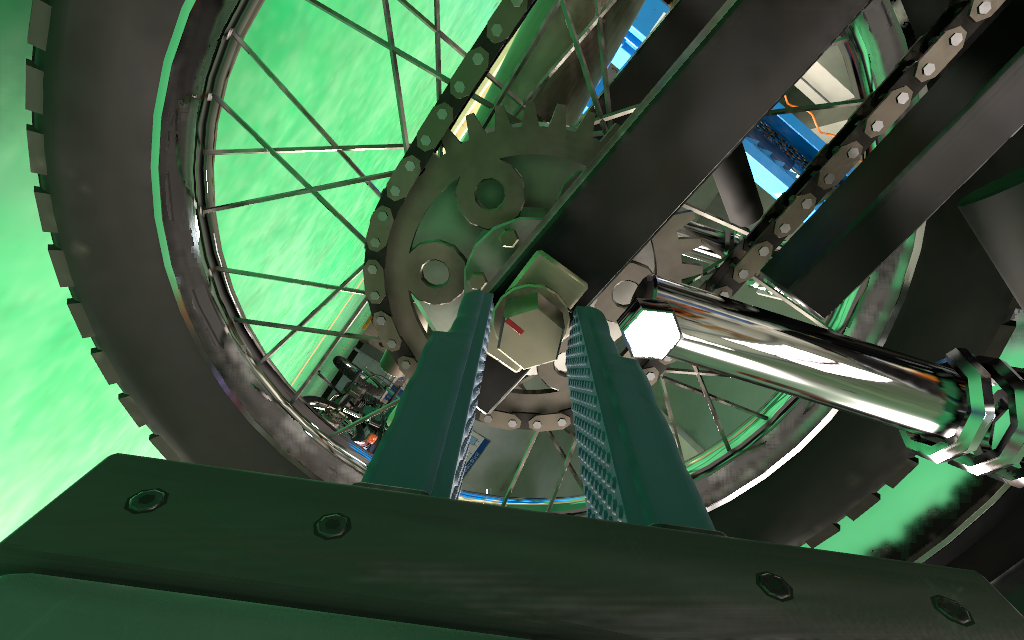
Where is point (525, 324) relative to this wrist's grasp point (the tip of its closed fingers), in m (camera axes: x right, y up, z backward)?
(-0.002, 0.001, 0.011)

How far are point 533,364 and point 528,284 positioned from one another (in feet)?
0.106

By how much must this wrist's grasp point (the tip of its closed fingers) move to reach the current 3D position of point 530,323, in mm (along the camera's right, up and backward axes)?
(0, 2, 11)

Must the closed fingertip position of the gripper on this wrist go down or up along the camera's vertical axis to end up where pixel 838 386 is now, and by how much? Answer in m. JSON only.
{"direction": "down", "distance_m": 0.022}

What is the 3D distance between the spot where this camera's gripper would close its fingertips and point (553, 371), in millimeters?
79

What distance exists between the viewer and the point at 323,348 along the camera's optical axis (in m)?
3.456

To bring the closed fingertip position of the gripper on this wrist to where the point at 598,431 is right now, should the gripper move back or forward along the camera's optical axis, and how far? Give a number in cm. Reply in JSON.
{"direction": "back", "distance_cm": 8.1}

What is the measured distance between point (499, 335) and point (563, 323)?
0.025m

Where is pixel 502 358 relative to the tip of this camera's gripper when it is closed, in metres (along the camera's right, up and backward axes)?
(-0.011, -0.013, -0.018)

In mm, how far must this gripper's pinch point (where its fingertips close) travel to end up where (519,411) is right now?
95

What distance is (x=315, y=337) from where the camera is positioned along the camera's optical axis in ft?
8.612

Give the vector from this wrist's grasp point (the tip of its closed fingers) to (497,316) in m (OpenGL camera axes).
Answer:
(-0.013, 0.004, -0.008)

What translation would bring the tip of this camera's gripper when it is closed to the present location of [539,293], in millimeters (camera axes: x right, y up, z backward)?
(4, 13, -2)

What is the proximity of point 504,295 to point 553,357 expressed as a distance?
32mm

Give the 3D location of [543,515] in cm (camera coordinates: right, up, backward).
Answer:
(0.5, -2.8, -7.6)

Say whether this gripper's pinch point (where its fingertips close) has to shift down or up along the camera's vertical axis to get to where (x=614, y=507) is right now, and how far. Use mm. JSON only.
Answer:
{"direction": "down", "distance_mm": 33}

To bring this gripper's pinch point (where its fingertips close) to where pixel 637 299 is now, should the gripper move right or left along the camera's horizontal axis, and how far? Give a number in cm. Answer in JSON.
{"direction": "right", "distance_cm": 3.7}

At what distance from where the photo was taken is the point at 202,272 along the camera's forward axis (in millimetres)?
339

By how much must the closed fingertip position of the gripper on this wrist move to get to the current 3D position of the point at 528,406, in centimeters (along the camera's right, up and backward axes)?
(0.2, -4.4, -8.1)

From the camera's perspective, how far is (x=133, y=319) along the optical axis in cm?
32.2
